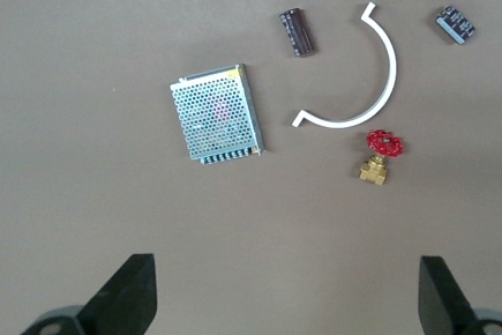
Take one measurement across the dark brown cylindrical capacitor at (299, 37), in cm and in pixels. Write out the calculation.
Actual size: about 6.3 cm
Endpoints: (289, 11), (307, 55)
Apparent size = sqrt((307 - 289)^2 + (55 - 11)^2) = 48 px
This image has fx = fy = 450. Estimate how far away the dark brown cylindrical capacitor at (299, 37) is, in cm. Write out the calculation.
Distance = focal length * actual size / apparent size = 450 * 6.3 / 48 = 59.1 cm
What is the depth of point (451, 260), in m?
0.664
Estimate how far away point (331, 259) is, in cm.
67.7
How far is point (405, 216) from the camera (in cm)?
65.7
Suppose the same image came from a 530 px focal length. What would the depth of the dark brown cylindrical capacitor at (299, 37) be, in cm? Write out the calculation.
Distance = focal length * actual size / apparent size = 530 * 6.3 / 48 = 69.6 cm
